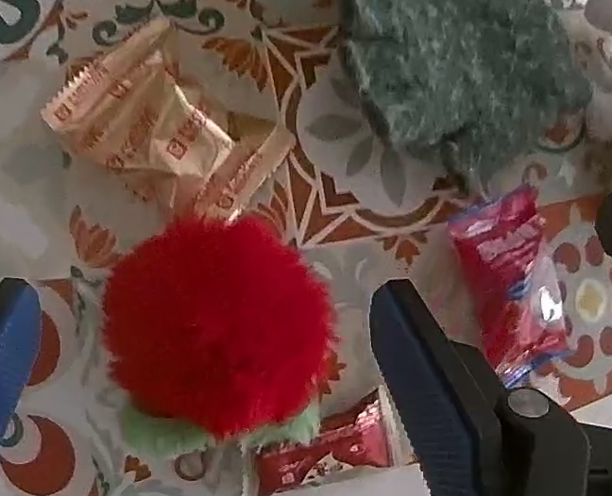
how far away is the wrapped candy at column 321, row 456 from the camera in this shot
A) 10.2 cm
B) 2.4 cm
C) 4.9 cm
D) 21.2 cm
D)
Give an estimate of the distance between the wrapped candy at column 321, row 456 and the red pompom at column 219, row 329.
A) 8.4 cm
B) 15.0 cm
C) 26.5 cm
A)
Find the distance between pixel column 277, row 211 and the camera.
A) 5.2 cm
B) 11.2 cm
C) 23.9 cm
C)
